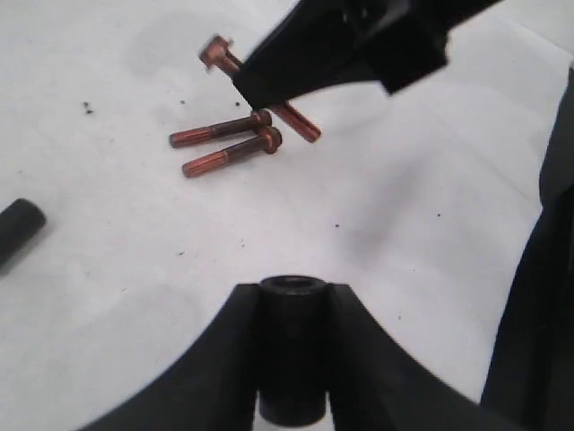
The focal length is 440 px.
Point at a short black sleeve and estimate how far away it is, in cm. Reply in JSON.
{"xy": [291, 355], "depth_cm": 10.4}
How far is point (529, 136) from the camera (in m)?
0.422
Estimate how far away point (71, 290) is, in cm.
20.4
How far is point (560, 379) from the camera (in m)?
0.269
